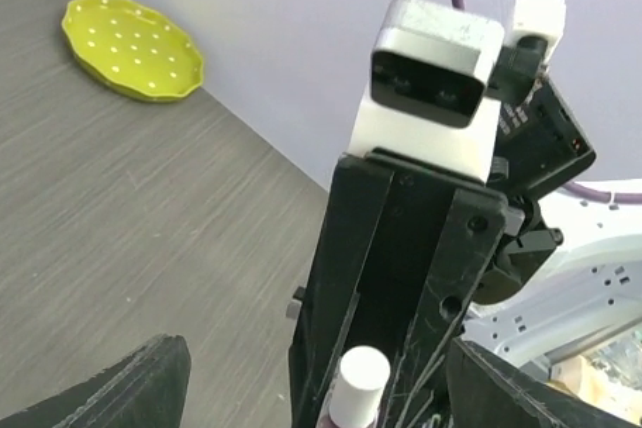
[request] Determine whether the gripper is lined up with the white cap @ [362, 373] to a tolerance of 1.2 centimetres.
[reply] Nope
